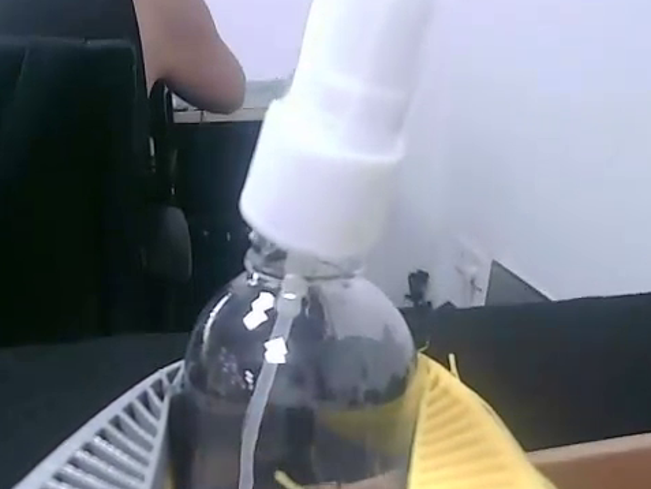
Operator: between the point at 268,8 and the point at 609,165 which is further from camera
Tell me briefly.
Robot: I'd go with the point at 268,8.
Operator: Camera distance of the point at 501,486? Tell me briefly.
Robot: 3.4 inches or so.
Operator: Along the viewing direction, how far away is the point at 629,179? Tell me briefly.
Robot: Estimated at 40.2 inches.
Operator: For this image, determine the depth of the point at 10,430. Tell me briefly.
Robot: Looks like 11.8 inches.
